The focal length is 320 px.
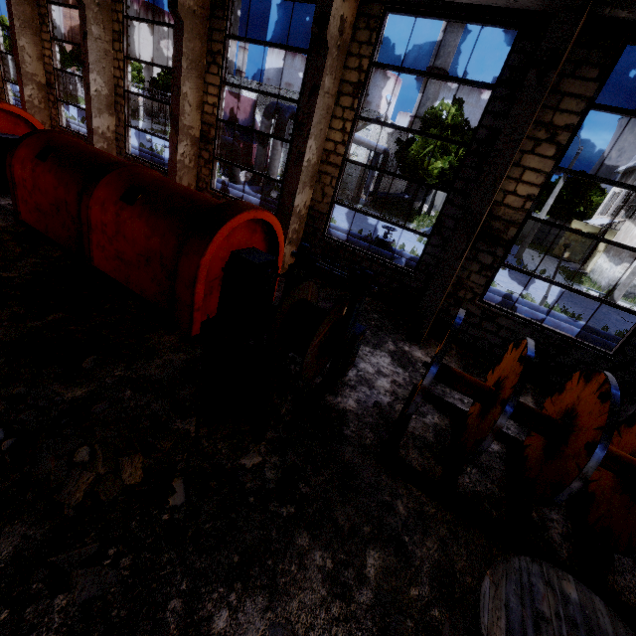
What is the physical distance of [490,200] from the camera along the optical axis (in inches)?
247

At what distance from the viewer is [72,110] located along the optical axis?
36.3 metres

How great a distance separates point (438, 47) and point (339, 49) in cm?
9794

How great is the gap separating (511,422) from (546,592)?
3775 millimetres

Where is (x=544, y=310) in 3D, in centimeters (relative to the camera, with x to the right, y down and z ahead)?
(763, -25, 1073)

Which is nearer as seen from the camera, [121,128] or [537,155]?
[537,155]

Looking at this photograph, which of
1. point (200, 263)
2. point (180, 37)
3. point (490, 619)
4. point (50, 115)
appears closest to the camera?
point (490, 619)

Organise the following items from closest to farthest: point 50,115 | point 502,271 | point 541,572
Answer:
point 541,572, point 50,115, point 502,271

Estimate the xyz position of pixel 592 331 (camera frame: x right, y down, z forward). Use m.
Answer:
(8.83, 0.43, 10.22)

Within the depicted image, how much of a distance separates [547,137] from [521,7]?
2.19 meters

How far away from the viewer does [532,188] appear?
21.4 ft

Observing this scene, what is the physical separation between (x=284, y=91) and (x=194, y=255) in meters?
35.3

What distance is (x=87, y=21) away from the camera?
33.0ft

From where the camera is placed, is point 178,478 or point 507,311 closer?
point 178,478

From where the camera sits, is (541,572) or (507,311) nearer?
(541,572)

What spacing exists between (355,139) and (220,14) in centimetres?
1616

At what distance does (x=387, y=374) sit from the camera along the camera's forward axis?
21.4ft

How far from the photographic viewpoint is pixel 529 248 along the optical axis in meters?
37.4

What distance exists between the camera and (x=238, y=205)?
5539 millimetres

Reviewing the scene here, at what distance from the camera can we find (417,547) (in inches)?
143

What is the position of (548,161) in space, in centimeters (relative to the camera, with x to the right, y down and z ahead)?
(455, -309, 629)

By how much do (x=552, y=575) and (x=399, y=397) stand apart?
3.19 metres

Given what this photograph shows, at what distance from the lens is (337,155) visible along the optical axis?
8.27m
